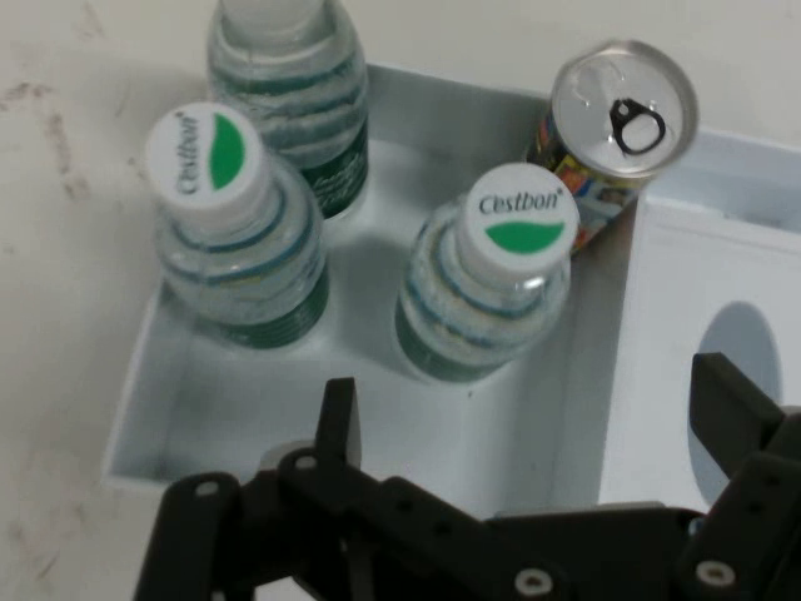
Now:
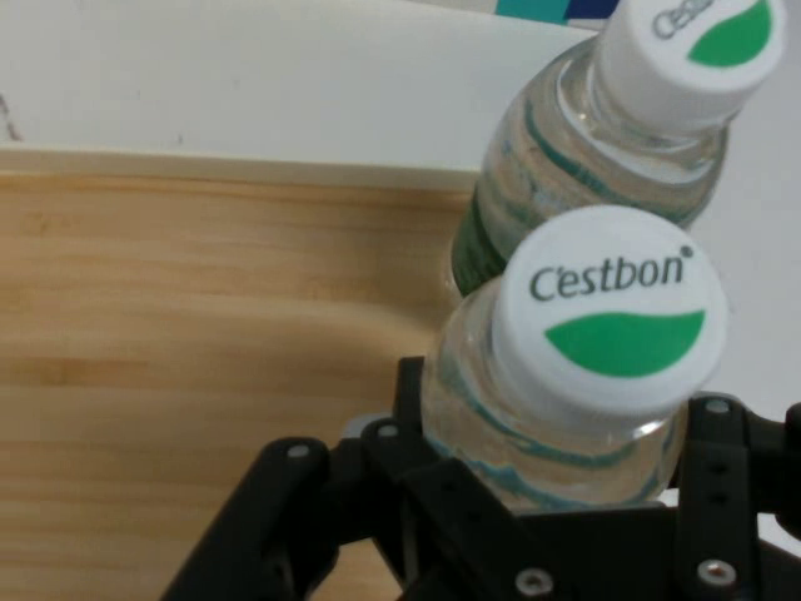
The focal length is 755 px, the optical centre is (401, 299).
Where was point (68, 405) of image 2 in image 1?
out of view
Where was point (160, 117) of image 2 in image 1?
out of view
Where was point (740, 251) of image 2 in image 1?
out of view
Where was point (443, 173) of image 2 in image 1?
out of view
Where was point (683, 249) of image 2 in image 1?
moved
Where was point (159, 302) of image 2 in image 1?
out of view
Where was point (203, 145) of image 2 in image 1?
out of view
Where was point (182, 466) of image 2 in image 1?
out of view
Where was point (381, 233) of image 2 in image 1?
out of view
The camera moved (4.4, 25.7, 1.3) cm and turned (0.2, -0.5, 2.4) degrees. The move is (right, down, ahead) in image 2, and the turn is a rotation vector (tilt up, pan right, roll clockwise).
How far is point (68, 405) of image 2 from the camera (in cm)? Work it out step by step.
In image 1: out of view, so can't triangulate
Estimated depth ≈ 29.9 cm
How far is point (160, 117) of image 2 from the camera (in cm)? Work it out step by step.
In image 1: out of view, so can't triangulate
Estimated depth ≈ 33.7 cm
